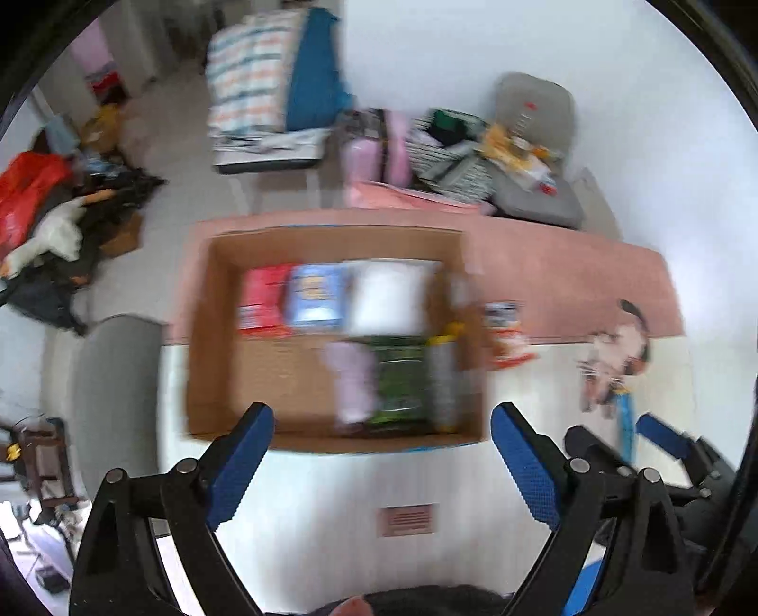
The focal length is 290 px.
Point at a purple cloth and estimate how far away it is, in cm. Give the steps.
Location: (353, 379)
Edge pixels: (345, 341), (362, 423)
Size in the image = √((362 - 345)² + (423 - 341)²) = 84 px
Physical size ≈ 10.4 cm
Distance = focal length · physical size / size in the image = 290 · 10.4 / 84 = 35.9 cm
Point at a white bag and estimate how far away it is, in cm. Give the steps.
Location: (389, 296)
Edge pixels: (351, 298), (426, 298)
Size in the image = 426 - 351 = 75 px
Physical size ≈ 9.6 cm
Distance = focal length · physical size / size in the image = 290 · 9.6 / 75 = 37.1 cm
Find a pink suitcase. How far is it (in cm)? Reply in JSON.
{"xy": [379, 152], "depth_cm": 85.9}
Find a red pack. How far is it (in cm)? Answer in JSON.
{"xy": [263, 303], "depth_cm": 36.8}
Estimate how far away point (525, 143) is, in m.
0.836
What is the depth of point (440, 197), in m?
0.968
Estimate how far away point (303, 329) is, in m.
0.385
